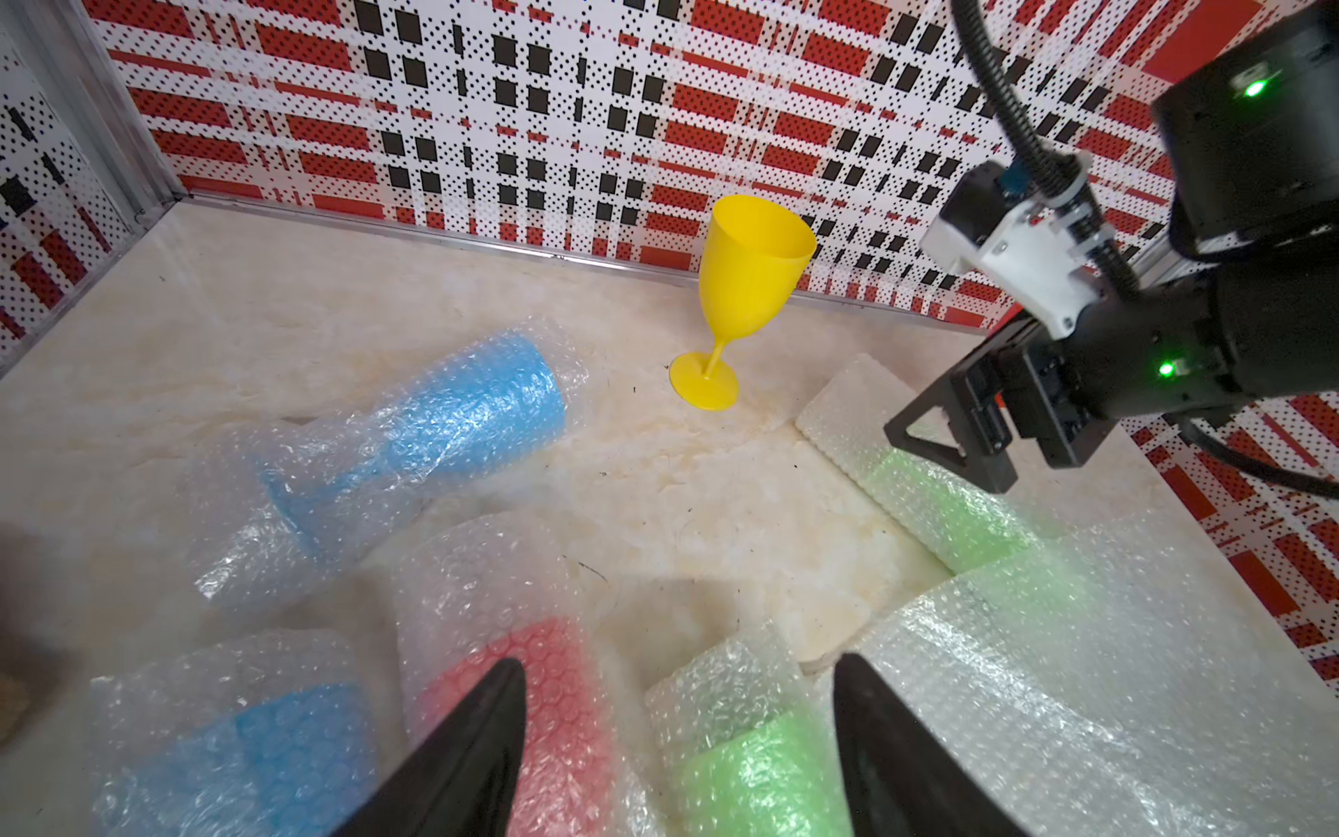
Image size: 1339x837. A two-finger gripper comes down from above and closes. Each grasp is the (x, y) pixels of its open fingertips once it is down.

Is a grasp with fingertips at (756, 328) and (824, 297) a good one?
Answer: No

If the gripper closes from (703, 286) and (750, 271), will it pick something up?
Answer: Yes

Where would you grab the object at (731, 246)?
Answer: [[695, 246], [795, 303]]

